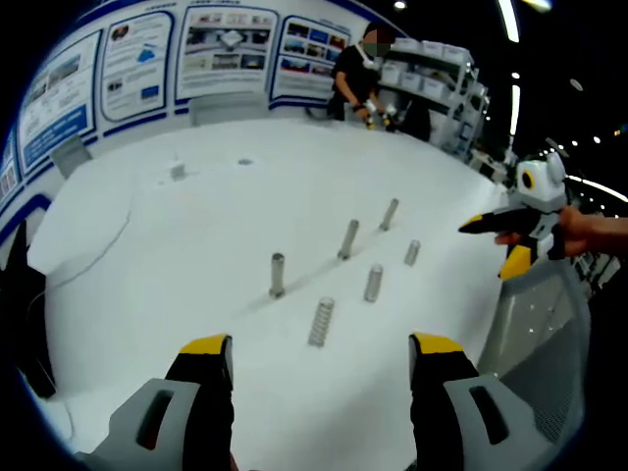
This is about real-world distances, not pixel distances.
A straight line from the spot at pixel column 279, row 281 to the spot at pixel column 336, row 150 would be 58 cm long.
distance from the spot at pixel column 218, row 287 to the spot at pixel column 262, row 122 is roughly 94 cm
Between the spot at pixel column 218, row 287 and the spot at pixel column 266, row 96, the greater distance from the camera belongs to the spot at pixel column 266, row 96.
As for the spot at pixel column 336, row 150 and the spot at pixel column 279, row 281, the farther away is the spot at pixel column 336, row 150.
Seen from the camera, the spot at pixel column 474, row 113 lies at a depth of 203 cm.
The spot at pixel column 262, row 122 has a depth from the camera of 88 cm.
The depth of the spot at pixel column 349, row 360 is 18 cm.
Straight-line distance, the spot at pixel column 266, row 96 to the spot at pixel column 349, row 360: 118 cm.
